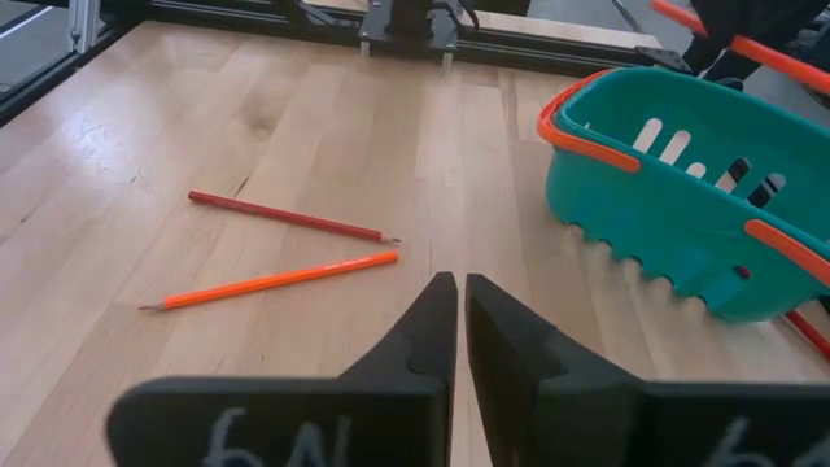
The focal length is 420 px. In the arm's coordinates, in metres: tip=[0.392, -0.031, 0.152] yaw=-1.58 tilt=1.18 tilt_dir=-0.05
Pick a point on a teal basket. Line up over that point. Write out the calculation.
Teal basket: at (652, 199)
Going straight down, the gripper lands: below the image
Error right in the image ~ 0.159 m
Error up in the image ~ 0.157 m
Image right, in the arm's axes = (cos(yaw), sin(yaw)) = (cos(-1.58), sin(-1.58)) = (-0.009, -1.000)
Image up, in the arm's axes = (-sin(yaw), cos(yaw)) = (1.000, -0.009)
Move = error right * image right + error up * image up = 0.159 * (-0.009, -1.000) + 0.157 * (1.000, -0.009) = (0.156, -0.160) m
Goal = tip + move = (0.392, -0.031) + (0.156, -0.160) = (0.548, -0.191) m
Length of the move = sqrt(0.156**2 + (-0.160)**2) = 0.223 m
Lined up to begin with (within 0.02 m)? 0.223 >= 0.02, so no
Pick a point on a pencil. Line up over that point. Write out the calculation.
Pencil: at (179, 300)
Going straight down, the gripper lands: below the image
Error right in the image ~ -0.149 m
Error up in the image ~ 0.103 m
Image right, in the arm's axes = (cos(yaw), sin(yaw)) = (cos(-1.58), sin(-1.58)) = (-0.009, -1.000)
Image up, in the arm's axes = (-sin(yaw), cos(yaw)) = (1.000, -0.009)
Move = error right * image right + error up * image up = -0.149 * (-0.009, -1.000) + 0.103 * (1.000, -0.009) = (0.104, 0.148) m
Goal = tip + move = (0.392, -0.031) + (0.104, 0.148) = (0.496, 0.117) m
Length of the move = sqrt(0.104**2 + 0.148**2) = 0.181 m
Lined up to begin with (within 0.02 m)? 0.181 >= 0.02, so no
